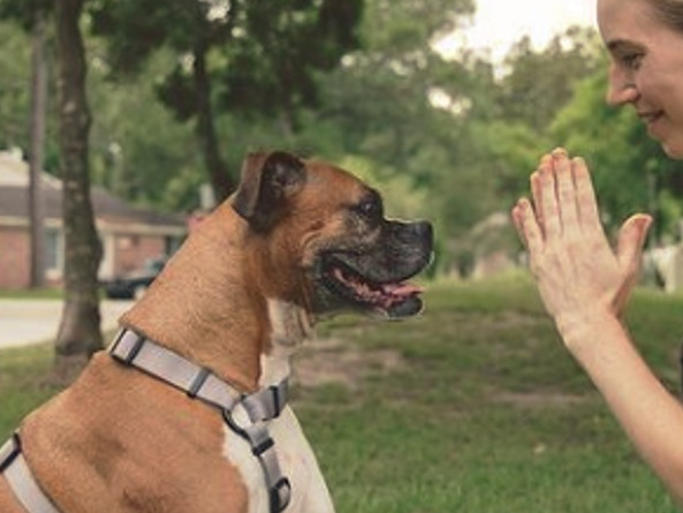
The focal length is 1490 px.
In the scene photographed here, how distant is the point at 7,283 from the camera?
6120 centimetres

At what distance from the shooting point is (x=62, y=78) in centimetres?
1436

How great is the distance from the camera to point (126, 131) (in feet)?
198

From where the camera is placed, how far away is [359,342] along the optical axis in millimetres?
17248

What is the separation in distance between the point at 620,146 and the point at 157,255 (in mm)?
24602

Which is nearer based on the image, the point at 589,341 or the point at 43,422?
the point at 589,341

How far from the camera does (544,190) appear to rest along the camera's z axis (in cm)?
250

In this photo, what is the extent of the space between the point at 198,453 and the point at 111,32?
15814 millimetres

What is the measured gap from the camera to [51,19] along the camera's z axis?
779 inches

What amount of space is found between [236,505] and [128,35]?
15.8m

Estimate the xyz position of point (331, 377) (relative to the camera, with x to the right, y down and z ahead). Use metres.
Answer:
(-0.10, 1.19, 14.70)

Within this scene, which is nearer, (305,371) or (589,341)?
(589,341)

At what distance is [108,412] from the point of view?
329 cm

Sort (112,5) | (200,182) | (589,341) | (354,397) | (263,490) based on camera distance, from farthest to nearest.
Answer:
(200,182), (112,5), (354,397), (263,490), (589,341)

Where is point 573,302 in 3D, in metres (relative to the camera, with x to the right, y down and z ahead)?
(0.38, 0.08, 2.41)

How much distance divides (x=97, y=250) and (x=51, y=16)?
505 cm

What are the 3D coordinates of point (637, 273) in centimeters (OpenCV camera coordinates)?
(49, 3, 241)

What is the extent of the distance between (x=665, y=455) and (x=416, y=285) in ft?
4.90

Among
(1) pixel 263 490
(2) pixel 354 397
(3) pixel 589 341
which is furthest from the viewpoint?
(2) pixel 354 397

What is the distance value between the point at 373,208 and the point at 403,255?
0.13 m

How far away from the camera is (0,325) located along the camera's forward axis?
27.2 metres

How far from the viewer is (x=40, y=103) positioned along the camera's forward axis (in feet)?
168

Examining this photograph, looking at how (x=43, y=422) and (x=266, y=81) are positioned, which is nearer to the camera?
(x=43, y=422)
